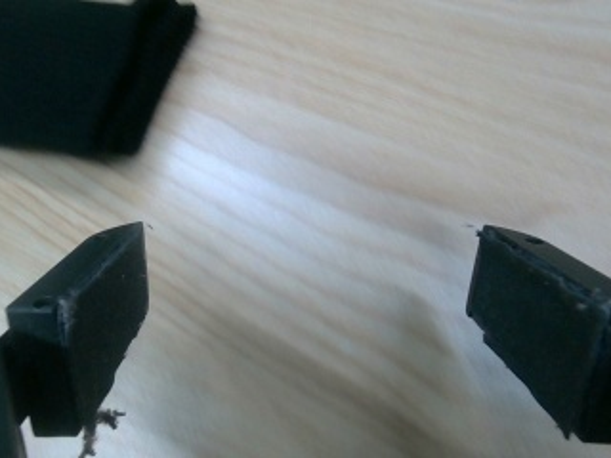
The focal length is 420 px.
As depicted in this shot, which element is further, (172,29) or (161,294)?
(172,29)

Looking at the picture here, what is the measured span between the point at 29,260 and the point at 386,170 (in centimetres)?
12.1

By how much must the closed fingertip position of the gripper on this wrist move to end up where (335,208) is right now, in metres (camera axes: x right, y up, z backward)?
(0.011, 0.013, -0.021)

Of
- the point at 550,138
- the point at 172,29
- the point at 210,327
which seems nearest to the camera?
the point at 210,327

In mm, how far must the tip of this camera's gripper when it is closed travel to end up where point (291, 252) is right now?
16

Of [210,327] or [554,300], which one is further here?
[210,327]

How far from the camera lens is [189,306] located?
12.2 centimetres

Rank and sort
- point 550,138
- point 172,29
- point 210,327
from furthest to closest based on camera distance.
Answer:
point 172,29 → point 550,138 → point 210,327

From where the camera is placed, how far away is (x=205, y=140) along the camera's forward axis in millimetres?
146

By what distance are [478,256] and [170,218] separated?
9.1 cm

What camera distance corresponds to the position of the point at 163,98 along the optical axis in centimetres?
15.5

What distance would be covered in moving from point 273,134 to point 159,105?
47 millimetres

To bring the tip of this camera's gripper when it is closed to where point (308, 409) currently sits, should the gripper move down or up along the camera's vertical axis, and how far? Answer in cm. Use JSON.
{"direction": "down", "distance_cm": 4.1}

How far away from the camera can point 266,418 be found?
0.358 feet

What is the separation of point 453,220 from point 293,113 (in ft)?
0.22

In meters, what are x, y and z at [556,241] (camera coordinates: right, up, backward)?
(0.073, -0.004, -0.128)

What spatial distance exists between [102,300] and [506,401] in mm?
101

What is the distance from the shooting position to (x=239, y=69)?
0.16 metres

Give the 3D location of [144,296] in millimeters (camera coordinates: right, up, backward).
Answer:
(-39, -16, -96)

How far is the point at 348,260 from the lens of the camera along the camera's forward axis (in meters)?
0.13

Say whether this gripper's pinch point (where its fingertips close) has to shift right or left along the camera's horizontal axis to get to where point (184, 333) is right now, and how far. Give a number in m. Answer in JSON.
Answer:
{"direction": "left", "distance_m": 0.034}

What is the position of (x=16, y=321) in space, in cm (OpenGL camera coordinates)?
(-4.4, -1.4, -5.9)

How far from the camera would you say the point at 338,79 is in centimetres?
15.6

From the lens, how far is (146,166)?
0.14 metres

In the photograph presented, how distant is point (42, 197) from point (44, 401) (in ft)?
0.32

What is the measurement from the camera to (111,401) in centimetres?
11.1

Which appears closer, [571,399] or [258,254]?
[571,399]
